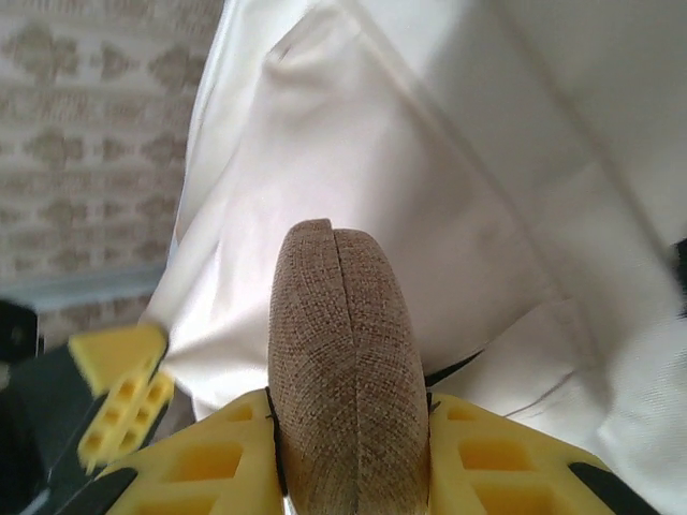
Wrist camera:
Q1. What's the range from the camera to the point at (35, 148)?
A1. 52.7 centimeters

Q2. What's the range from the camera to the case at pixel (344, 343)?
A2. 7.2 centimeters

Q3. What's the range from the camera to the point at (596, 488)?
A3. 5.6 centimeters

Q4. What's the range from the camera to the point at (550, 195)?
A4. 12.7 centimeters

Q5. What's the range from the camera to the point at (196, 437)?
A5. 7.3 centimeters

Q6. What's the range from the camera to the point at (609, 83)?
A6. 11.3 centimeters

